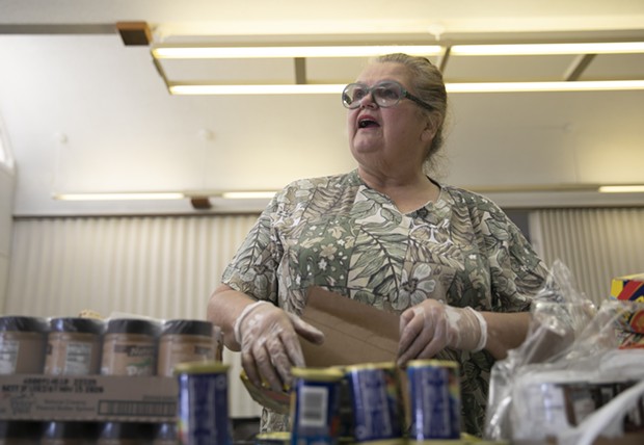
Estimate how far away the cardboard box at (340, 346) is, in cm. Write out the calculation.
Edge pixels: (246, 389), (397, 314)
Actual size ~ 35.9 cm
Apparent size = sqrt((397 - 246)**2 + (389 - 314)**2) = 169 px
Focal length ~ 630 px
Depth = focal length * actual size / apparent size = 630 * 35.9 / 169 = 133.8 cm
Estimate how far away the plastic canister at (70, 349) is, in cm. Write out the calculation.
Edge pixels: (46, 346), (101, 346)
Actual size ~ 9.1 cm
Apparent size = 101 - 46 = 55 px
Depth = focal length * actual size / apparent size = 630 * 9.1 / 55 = 104.2 cm
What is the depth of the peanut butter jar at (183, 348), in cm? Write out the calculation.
Edge pixels: (158, 348), (215, 348)
Actual size ~ 9.6 cm
Apparent size = 215 - 158 = 57 px
Depth = focal length * actual size / apparent size = 630 * 9.6 / 57 = 106.1 cm
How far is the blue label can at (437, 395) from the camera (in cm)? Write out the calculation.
Edge pixels: (432, 360), (435, 439)
Actual size ~ 11.1 cm
Apparent size = sqrt((435 - 432)**2 + (439 - 360)**2) = 79 px
Depth = focal length * actual size / apparent size = 630 * 11.1 / 79 = 88.5 cm
